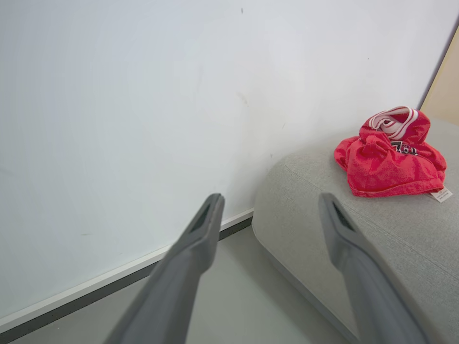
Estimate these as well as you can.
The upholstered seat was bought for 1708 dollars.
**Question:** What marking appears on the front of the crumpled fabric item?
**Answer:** It has dark lettering with a light outline on it.

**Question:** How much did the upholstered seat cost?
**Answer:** The upholstered seat cost 1708 dollars.

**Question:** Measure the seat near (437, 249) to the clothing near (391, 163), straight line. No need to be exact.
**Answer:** 15 cm

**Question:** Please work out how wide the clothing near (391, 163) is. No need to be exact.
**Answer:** 16 cm

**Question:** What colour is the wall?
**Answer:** White

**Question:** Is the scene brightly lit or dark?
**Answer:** Brightly lit

